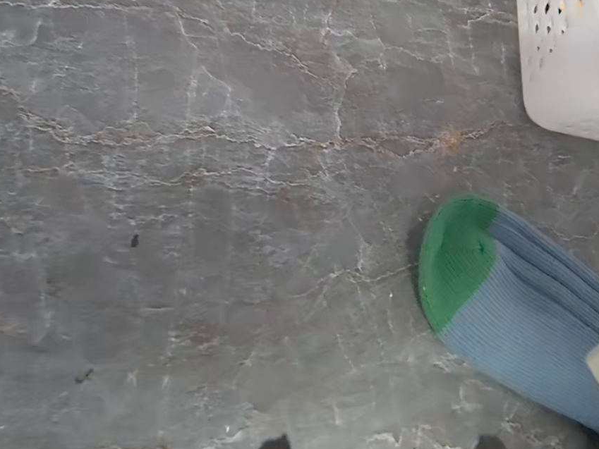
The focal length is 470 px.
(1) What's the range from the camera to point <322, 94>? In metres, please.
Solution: 0.241 metres or so.
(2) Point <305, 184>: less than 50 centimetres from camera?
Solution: yep
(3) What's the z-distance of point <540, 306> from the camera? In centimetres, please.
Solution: That's 22.0 centimetres.
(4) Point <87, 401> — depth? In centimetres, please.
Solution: Depth: 19.5 centimetres.
